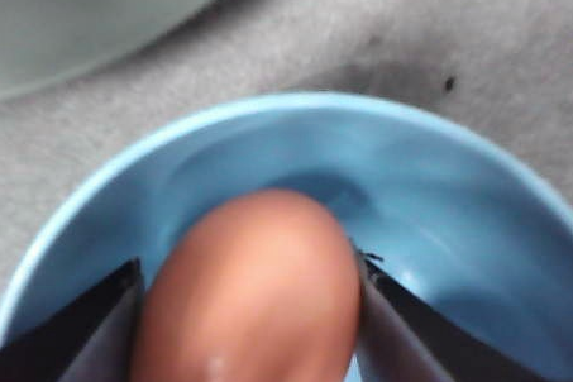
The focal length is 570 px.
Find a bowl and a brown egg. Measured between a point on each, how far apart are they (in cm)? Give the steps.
Bowl: pixel (467, 227), depth ≈ 12.5 cm
Brown egg: pixel (251, 321), depth ≈ 9.9 cm
Difference in the image plane ≈ 4.9 cm
Depth difference = 12.5 - 9.9 = 2.6 cm
Total distance = √(difference in the image plane² + depth difference²) = √(4.9² + 2.6²) = 5.5 cm
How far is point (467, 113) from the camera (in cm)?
16.0
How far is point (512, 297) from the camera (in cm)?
12.6
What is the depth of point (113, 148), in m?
0.161
